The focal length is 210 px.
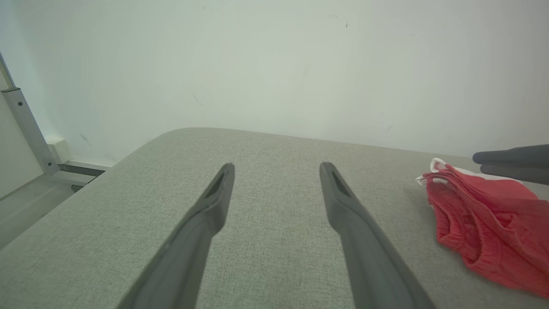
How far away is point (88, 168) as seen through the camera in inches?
30.45

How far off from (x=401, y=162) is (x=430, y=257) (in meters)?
0.221

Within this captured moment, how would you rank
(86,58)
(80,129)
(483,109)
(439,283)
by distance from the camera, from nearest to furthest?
1. (439,283)
2. (483,109)
3. (86,58)
4. (80,129)

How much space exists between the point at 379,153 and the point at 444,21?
380mm

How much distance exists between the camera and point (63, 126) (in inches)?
28.44

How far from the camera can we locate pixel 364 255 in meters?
0.062

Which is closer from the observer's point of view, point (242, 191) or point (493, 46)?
point (242, 191)

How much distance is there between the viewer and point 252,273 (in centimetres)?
19.8

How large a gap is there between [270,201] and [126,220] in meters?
0.174

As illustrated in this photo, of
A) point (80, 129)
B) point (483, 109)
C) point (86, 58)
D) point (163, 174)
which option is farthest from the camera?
point (80, 129)

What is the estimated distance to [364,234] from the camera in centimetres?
6.7

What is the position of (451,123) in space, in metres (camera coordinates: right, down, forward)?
(0.509, -0.115, 0.580)

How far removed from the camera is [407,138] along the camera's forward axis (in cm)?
61.6

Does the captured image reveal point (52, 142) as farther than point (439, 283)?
Yes

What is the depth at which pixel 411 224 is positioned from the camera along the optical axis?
0.826ft

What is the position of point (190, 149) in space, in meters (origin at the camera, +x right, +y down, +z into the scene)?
(-0.159, -0.027, 0.395)

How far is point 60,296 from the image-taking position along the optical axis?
0.170 m

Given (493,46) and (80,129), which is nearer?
(493,46)

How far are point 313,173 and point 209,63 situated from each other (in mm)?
456

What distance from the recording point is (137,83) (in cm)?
62.4

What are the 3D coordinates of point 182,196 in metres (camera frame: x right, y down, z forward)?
(-0.123, 0.044, 0.276)

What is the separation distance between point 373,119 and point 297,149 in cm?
32.6

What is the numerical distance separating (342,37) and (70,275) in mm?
648
